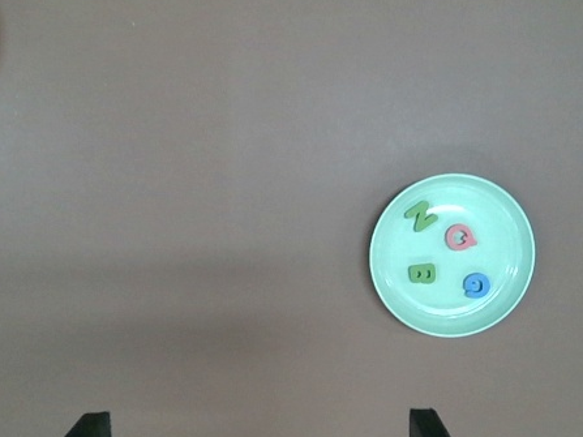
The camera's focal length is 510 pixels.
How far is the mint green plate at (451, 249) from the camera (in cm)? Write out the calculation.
Real span ≈ 19.8 cm
Edge pixels: (452, 174), (452, 337)
Span in pixels = 337 − 174 = 163 px
Distance from the camera = focal length × real span / span in pixels = 510 × 19.8 / 163 = 62.0 cm
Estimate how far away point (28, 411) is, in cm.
66.5
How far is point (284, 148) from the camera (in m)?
0.62
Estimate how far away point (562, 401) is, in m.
0.64
